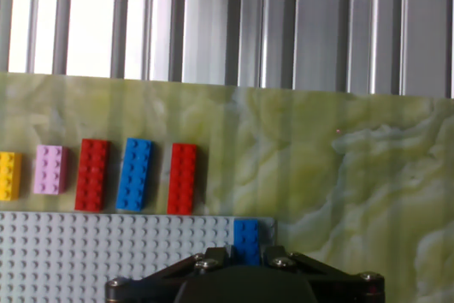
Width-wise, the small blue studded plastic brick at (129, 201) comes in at 1.6 cm.
